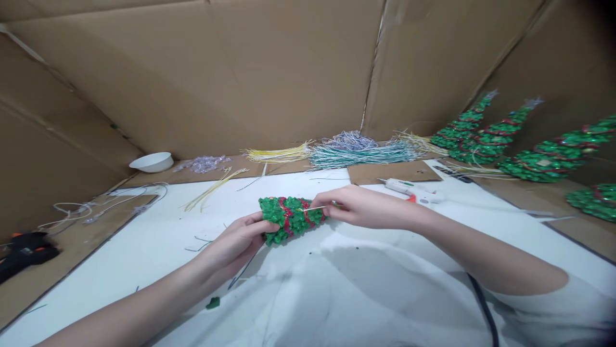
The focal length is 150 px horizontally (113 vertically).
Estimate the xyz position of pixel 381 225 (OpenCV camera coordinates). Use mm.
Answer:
(79, 72, 159)

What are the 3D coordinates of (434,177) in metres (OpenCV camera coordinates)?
(0.312, 0.010, 0.367)

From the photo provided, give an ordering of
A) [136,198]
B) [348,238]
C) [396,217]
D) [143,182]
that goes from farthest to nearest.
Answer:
[143,182], [136,198], [348,238], [396,217]

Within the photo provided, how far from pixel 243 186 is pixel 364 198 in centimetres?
34.8

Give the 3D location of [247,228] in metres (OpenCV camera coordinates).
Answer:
(-0.072, 0.088, 0.186)

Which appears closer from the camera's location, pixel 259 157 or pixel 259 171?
pixel 259 171

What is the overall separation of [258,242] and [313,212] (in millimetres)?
102

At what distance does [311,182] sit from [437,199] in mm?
274

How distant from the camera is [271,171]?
468 millimetres

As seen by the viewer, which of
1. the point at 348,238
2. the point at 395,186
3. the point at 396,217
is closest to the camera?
the point at 396,217

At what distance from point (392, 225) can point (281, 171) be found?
35.6 cm

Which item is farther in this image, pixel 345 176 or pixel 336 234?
pixel 345 176

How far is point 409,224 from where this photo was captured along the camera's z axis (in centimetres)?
15.0

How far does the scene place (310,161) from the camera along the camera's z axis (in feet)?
1.531

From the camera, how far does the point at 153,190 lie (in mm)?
430

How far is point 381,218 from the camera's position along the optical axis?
0.515ft

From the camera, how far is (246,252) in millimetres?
200

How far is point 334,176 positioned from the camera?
16.76 inches

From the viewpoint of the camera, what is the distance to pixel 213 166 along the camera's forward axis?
0.508 metres

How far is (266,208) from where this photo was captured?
0.754 ft

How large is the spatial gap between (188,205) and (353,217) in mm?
403

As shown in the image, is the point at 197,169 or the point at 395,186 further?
the point at 197,169

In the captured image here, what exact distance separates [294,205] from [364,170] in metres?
0.256
